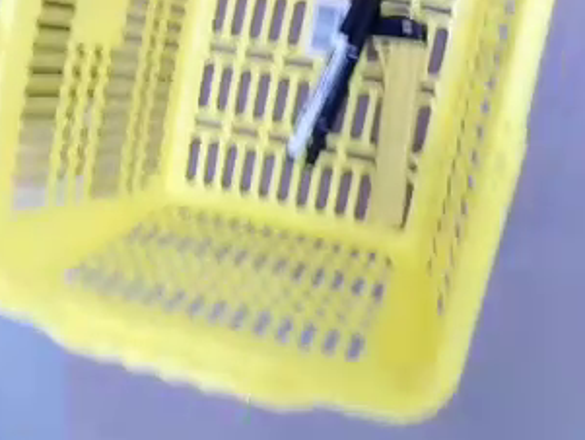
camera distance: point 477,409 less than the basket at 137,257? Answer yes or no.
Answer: No
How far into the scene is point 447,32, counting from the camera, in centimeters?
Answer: Approx. 44.3 centimeters
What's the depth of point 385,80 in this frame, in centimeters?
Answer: Approx. 44.6 centimeters
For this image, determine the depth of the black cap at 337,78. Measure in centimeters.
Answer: Approx. 44.9 centimeters
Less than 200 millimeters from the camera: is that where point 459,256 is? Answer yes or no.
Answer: No
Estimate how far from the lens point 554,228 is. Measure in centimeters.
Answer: Approx. 45.0 centimeters
